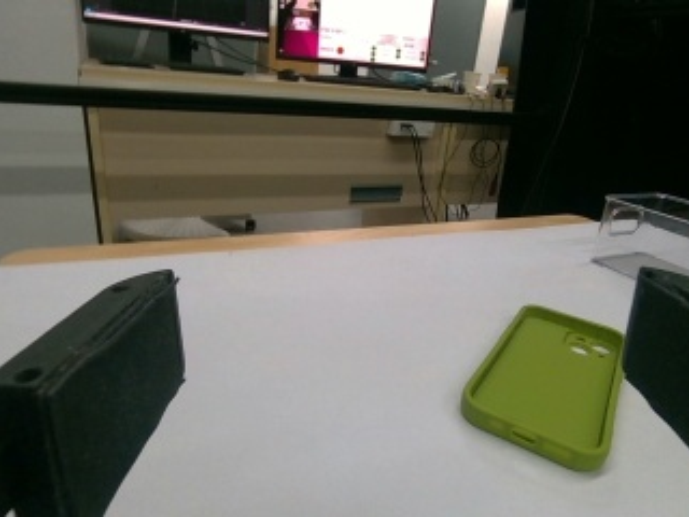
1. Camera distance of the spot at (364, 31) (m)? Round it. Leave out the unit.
1.79
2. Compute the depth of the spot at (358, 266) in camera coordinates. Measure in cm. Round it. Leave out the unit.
45
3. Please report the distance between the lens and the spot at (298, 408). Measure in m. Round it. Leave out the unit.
0.25
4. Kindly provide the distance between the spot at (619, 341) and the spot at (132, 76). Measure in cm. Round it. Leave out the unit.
132
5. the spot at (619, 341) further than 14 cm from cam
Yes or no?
Yes
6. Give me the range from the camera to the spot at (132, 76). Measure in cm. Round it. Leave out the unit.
125
